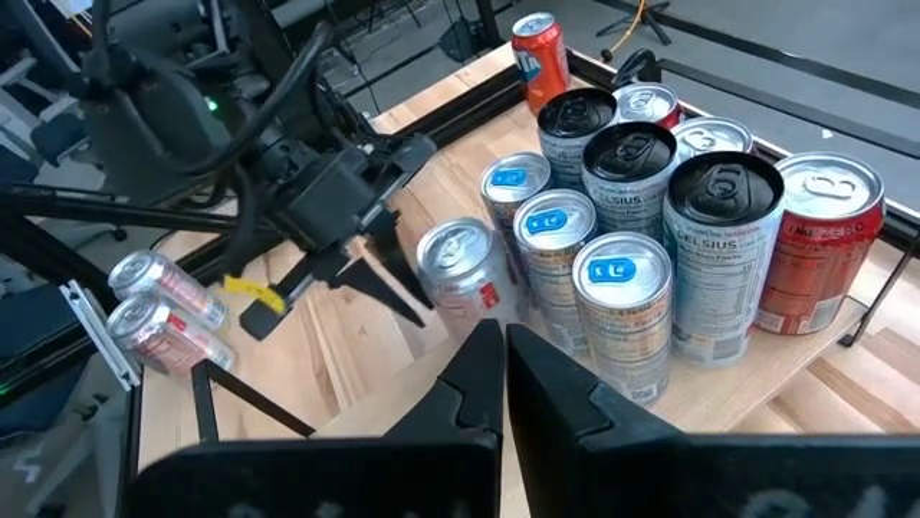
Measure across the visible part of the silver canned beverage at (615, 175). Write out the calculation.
True size: about 4.5 cm
Edge pixels: (584, 171), (665, 183)
Size in the image = sqrt((665 - 584)^2 + (183 - 171)^2) = 82 px
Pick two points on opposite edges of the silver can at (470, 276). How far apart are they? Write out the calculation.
True size: about 6.0 cm
Edge pixels: (427, 293), (507, 262)
Size in the image = sqrt((507 - 427)^2 + (293 - 262)^2) = 86 px
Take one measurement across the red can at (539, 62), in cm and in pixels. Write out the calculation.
True size: about 6.1 cm
Edge pixels: (519, 68), (565, 55)
Size in the image = sqrt((565 - 519)^2 + (68 - 55)^2) = 48 px
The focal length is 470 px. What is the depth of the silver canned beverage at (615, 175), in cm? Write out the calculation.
Distance = focal length * true size / size in the image = 470 * 4.5 / 82 = 25.8 cm
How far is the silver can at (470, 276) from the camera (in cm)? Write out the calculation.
Distance = focal length * true size / size in the image = 470 * 6.0 / 86 = 32.8 cm
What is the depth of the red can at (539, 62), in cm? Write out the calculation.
Distance = focal length * true size / size in the image = 470 * 6.1 / 48 = 59.7 cm
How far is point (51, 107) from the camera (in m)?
2.30
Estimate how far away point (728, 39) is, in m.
2.06
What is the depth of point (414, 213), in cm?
62.3
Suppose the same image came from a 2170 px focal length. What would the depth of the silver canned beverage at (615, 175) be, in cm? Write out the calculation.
Distance = focal length * true size / size in the image = 2170 * 4.5 / 82 = 119.1 cm
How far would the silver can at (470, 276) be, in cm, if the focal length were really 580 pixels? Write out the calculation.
Distance = focal length * true size / size in the image = 580 * 6.0 / 86 = 40.5 cm
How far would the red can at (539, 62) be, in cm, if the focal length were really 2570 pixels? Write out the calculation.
Distance = focal length * true size / size in the image = 2570 * 6.1 / 48 = 326.6 cm
